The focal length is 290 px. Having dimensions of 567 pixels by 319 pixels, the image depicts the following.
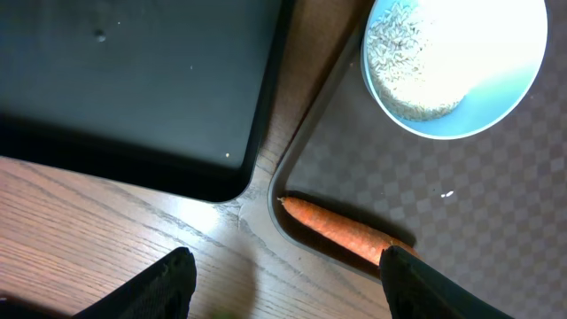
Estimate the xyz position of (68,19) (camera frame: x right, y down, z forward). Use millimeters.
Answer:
(-158, -102, 207)

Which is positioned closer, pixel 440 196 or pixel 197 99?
pixel 197 99

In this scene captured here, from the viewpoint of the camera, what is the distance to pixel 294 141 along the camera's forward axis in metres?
0.23

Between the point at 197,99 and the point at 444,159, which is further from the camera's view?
the point at 444,159

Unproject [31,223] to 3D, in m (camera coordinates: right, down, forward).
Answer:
(-0.216, 0.054, 0.242)

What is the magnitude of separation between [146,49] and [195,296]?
21.7 centimetres

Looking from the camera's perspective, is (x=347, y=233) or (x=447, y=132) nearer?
(x=447, y=132)

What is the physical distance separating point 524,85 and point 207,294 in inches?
11.82

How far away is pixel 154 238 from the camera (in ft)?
0.82

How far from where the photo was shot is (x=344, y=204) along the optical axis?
0.25 m

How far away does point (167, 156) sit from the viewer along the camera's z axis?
0.762 feet

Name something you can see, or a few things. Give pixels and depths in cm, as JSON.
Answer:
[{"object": "pale blue bowl", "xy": [496, 97], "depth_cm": 20.3}, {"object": "orange carrot stick", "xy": [341, 228], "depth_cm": 23.6}, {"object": "black tray", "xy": [133, 80], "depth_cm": 21.8}]

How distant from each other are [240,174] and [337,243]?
101mm

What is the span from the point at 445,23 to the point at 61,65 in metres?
0.29

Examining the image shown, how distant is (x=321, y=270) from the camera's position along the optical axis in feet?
0.88

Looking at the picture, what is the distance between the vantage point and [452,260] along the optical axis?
0.884 feet

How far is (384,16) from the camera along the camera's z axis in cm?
20.8

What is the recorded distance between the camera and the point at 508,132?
0.24 m
